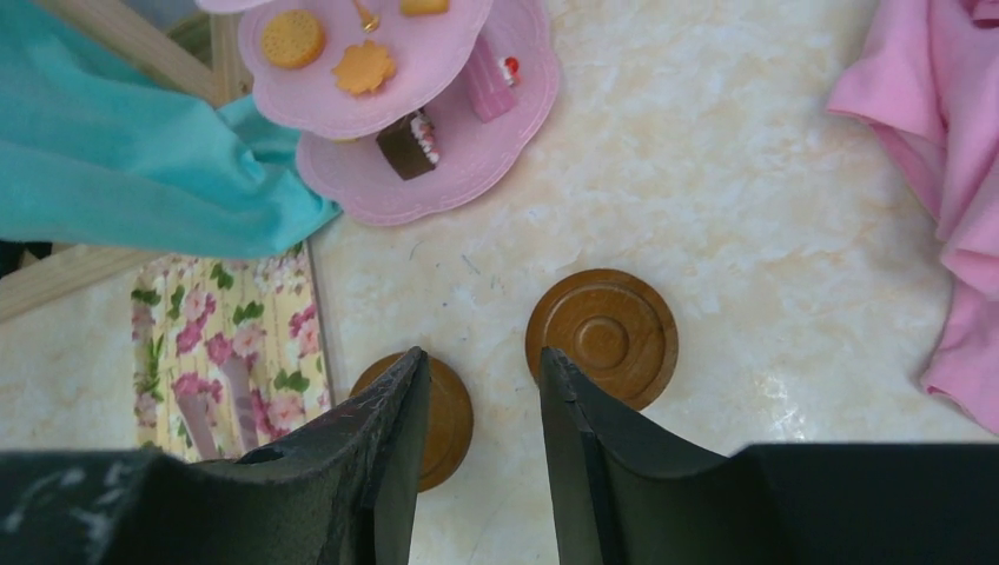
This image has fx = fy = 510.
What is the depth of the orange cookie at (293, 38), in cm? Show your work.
Actual size ≈ 4.8 cm
Opposite edges: (264, 54), (321, 25)
Size in pixels = √((321 - 264)² + (54 - 25)²) = 64 px
Distance = focal length · actual size / size in pixels = 510 · 4.8 / 64 = 38.2 cm
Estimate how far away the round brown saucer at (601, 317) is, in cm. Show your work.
Actual size ≈ 10.7 cm
Opposite edges: (533, 312), (676, 354)
Size in pixels = √((676 - 533)² + (354 - 312)²) = 149 px
Distance = focal length · actual size / size in pixels = 510 · 10.7 / 149 = 36.6 cm
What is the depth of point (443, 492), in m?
0.386
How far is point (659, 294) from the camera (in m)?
0.361
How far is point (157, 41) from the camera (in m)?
0.437
